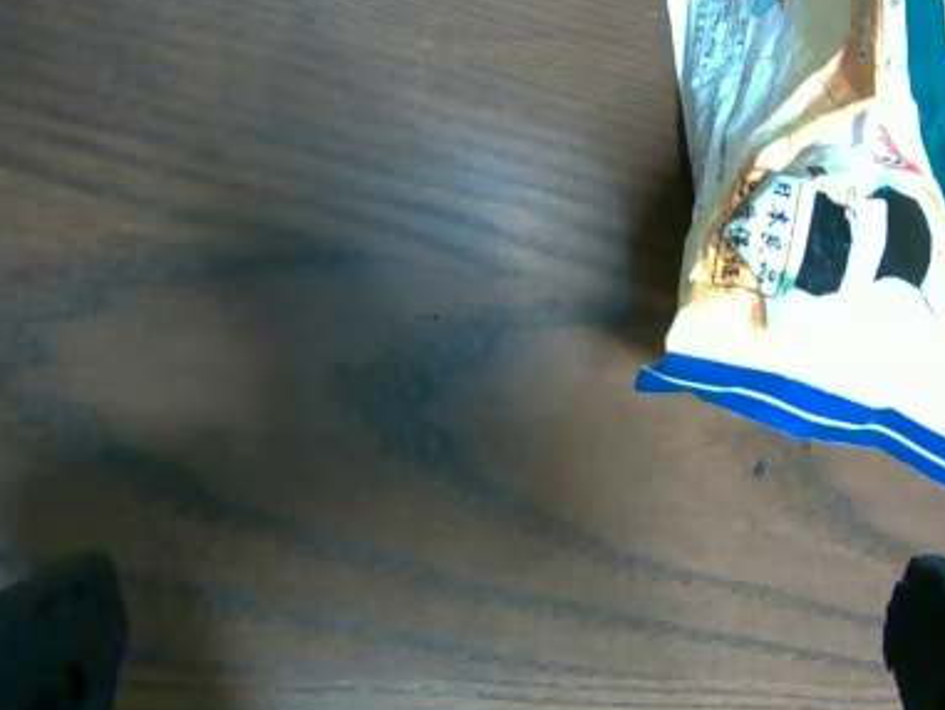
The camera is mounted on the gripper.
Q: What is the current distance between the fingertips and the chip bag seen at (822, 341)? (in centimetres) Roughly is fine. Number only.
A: 11
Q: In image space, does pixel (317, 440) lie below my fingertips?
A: no
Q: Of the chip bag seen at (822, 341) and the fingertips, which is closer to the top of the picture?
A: the chip bag seen at (822, 341)
